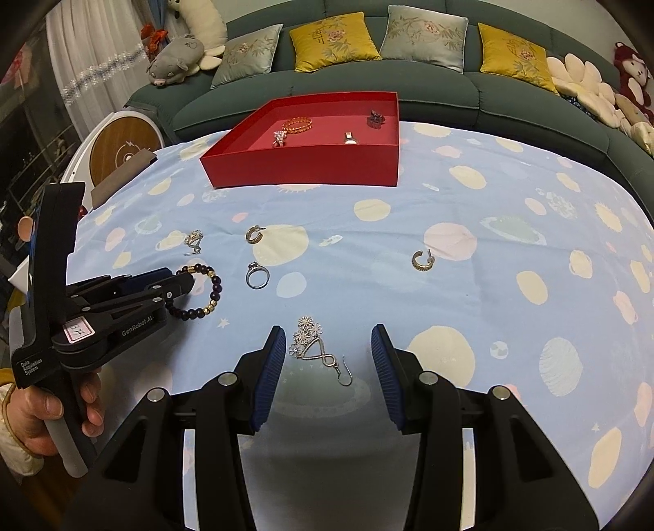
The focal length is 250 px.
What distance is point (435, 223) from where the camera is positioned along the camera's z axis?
8.20 inches

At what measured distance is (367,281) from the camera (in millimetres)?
182

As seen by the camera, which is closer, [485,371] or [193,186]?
[485,371]

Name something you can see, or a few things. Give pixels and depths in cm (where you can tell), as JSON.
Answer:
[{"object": "silver ring", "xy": [257, 277]}, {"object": "flower earring", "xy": [312, 343], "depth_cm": 15.9}]

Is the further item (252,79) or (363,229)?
(252,79)

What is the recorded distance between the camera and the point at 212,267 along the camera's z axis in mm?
215

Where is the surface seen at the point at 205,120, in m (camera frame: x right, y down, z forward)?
(-0.562, -0.668, 0.924)

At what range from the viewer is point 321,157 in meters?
0.238

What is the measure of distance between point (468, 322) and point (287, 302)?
0.424ft

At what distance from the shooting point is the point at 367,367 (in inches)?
5.66

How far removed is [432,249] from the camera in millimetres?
191

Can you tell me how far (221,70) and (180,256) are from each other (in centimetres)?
144.0

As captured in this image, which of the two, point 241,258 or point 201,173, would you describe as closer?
point 241,258

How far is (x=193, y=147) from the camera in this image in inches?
16.29

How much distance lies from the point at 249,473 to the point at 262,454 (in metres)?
0.016

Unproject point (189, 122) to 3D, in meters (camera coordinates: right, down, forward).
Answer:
(-0.673, -0.695, 0.952)

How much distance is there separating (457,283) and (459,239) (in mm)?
47

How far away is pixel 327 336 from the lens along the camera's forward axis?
0.528 ft
